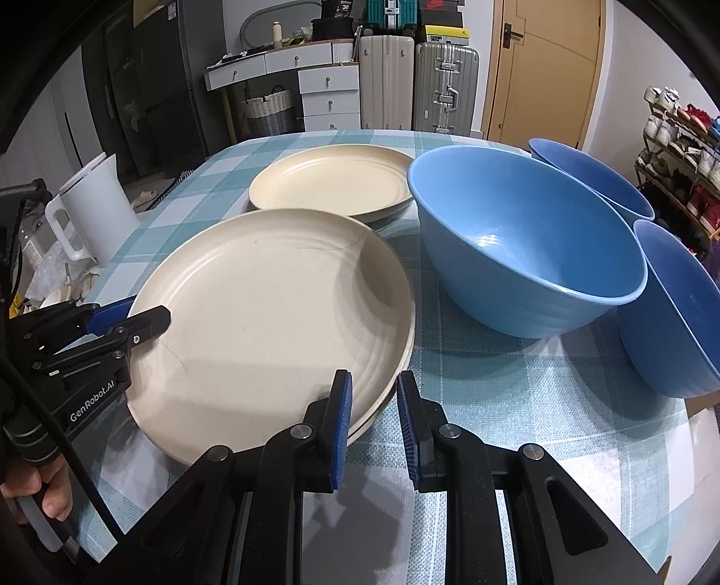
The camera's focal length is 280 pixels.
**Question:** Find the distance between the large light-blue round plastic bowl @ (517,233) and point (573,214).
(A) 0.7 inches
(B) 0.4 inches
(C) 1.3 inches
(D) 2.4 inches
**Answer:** D

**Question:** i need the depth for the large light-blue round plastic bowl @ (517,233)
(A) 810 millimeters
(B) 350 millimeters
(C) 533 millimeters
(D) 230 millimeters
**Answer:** D

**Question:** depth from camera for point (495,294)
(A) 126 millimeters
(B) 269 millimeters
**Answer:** A

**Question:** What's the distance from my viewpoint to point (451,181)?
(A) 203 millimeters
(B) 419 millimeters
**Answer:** A

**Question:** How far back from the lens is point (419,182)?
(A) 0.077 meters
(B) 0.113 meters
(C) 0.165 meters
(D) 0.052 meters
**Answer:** C

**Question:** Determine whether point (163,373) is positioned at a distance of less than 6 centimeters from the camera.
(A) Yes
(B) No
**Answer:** B

